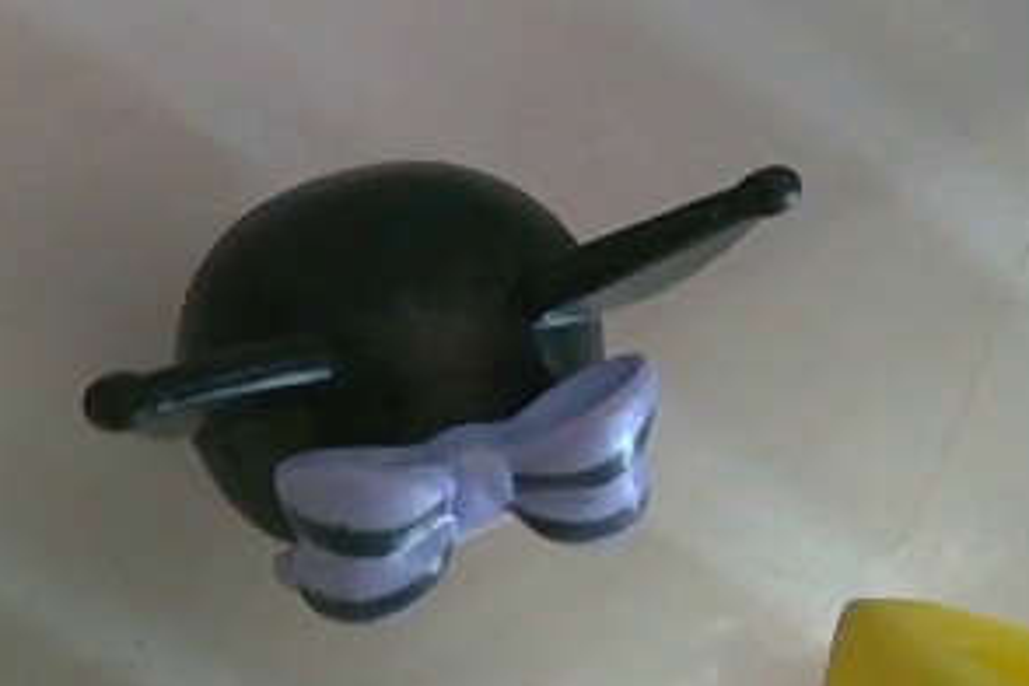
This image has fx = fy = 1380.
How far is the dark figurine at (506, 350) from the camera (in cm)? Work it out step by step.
True size ≈ 3.6 cm
Edges: (308, 183), (645, 467)
Size in pixels = sqrt((645 - 308)^2 + (467 - 183)^2) = 441 px
Depth = focal length * true size / size in pixels = 1380 * 3.6 / 441 = 11.3 cm
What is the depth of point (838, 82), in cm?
17.1
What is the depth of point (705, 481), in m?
0.16
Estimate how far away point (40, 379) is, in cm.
14.9
